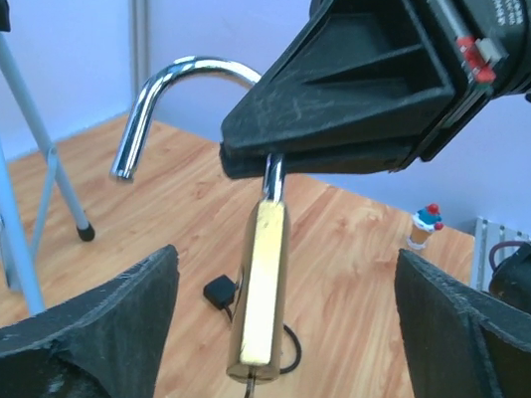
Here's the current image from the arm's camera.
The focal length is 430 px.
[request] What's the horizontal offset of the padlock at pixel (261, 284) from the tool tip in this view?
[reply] 0.7 cm left
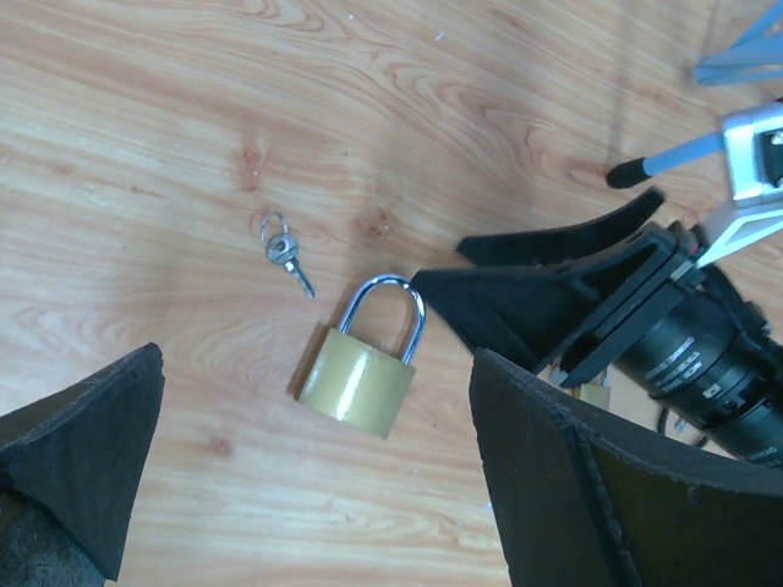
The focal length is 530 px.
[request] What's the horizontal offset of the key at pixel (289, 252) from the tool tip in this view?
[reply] 1.8 cm left
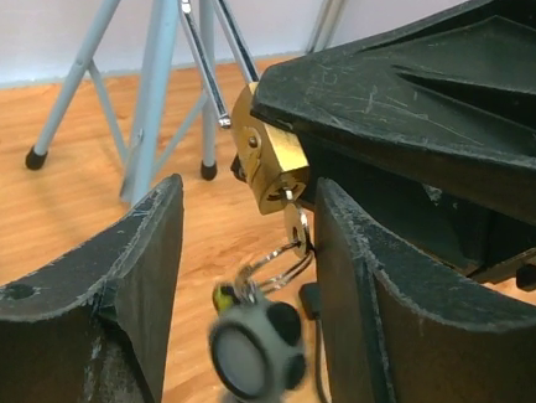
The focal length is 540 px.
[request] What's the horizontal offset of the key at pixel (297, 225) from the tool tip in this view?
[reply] 1.2 cm right
